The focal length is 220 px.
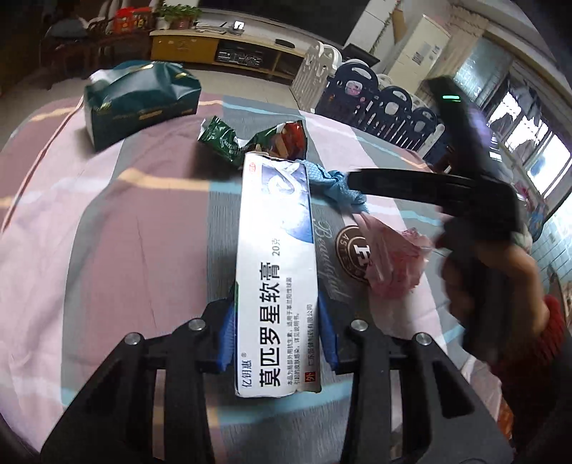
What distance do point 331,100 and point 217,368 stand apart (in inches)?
62.39

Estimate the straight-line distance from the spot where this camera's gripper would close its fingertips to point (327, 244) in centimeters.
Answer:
10.9

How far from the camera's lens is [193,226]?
0.184 metres

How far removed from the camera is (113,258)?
0.458 feet

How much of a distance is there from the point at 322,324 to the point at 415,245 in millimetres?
154

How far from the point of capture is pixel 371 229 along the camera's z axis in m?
0.181

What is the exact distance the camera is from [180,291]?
150 millimetres

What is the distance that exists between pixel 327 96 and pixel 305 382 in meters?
1.551

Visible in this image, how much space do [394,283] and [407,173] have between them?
0.376 ft

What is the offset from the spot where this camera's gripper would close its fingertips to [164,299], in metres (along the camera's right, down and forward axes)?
(-0.082, 0.017, 0.011)

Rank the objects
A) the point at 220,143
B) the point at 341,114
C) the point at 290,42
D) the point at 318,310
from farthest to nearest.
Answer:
the point at 290,42, the point at 341,114, the point at 220,143, the point at 318,310

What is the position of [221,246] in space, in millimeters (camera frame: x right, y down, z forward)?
(-47, 15, 183)

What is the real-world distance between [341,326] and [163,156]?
237 millimetres

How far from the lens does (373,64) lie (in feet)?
6.157

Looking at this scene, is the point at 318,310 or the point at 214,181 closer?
the point at 318,310

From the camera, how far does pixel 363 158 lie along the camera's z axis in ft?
1.225

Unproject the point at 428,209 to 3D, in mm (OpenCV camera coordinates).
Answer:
(311, -42, 371)

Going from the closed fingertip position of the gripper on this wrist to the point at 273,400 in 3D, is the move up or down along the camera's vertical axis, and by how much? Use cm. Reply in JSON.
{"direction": "down", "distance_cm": 8.8}

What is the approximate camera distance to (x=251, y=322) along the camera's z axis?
0.091 metres

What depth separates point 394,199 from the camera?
33.1 cm

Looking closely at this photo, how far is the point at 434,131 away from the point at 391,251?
6.796 feet

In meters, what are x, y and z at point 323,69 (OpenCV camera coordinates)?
(0.321, -1.118, 1.210)

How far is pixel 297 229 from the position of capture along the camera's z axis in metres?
0.115

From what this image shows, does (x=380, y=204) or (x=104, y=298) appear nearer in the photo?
(x=104, y=298)

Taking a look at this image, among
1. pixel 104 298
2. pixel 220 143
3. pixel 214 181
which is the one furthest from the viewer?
pixel 214 181

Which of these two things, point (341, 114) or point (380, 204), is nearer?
point (380, 204)

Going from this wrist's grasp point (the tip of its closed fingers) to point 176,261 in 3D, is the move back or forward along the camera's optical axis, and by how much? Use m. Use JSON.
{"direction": "forward", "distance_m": 0.031}
